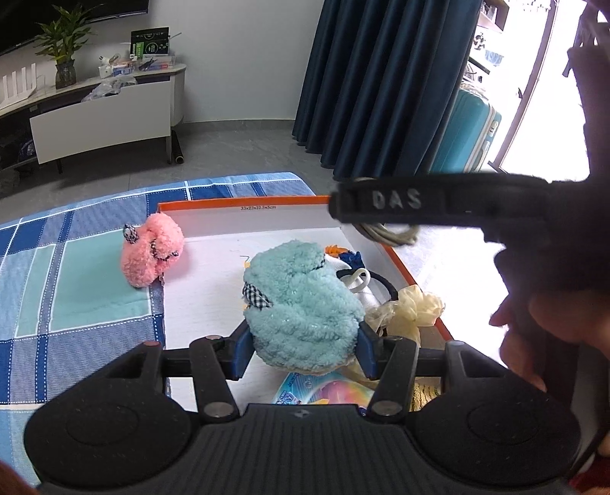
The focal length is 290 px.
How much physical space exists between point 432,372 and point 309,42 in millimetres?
1658

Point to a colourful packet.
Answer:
(324, 392)

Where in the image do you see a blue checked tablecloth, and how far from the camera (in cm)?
(76, 289), 22.0 cm

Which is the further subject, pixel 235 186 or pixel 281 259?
pixel 235 186

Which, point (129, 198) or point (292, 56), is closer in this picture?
point (129, 198)

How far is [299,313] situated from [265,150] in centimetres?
133.8

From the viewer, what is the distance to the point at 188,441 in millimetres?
47

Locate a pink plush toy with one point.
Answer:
(151, 253)

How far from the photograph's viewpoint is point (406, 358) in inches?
3.43

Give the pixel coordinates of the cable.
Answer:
[389,234]

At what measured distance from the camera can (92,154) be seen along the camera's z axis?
103.3cm

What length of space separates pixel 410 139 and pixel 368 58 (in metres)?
0.440

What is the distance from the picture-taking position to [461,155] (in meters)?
1.039

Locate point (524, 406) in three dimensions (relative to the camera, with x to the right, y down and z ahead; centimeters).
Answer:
(5.6, 3.7, 4.9)

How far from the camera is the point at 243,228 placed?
326mm

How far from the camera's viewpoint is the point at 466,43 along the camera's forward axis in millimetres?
559

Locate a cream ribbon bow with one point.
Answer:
(416, 308)

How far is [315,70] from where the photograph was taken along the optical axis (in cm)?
116.1

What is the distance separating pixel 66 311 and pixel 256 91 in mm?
1502

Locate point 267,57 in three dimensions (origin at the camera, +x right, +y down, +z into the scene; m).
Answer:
(-0.197, -1.062, 1.207)

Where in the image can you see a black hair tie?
(381, 282)

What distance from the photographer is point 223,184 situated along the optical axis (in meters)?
0.392

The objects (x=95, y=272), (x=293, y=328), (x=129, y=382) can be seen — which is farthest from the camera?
(x=95, y=272)
